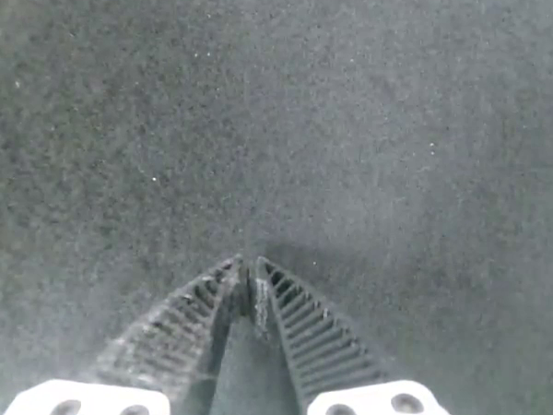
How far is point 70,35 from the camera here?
141 millimetres

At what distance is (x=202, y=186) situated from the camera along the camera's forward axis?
0.139 m

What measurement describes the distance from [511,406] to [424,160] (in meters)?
0.086

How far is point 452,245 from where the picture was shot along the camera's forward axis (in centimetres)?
14.2

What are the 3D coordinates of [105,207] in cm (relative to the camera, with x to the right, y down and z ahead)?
(-5.6, 0.0, 13.7)

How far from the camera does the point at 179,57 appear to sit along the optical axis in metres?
0.142

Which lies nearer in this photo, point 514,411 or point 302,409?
point 302,409

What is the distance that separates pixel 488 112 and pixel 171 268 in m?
0.121

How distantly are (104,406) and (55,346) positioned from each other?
0.075 metres

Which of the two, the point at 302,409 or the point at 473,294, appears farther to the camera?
the point at 473,294

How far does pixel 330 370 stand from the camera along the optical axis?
0.086 m

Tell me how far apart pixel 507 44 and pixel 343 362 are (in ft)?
0.425

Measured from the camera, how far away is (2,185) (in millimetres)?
135

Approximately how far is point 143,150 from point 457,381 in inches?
5.06

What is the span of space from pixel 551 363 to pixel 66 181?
0.172 meters

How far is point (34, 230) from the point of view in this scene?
0.442 feet

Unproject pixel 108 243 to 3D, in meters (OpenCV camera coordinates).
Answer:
(-0.055, 0.012, 0.136)

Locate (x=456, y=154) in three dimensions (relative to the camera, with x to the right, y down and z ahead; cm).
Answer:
(6.2, -1.8, 14.5)

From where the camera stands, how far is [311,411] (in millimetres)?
73

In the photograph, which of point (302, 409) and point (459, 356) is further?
point (459, 356)

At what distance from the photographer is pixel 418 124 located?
145mm
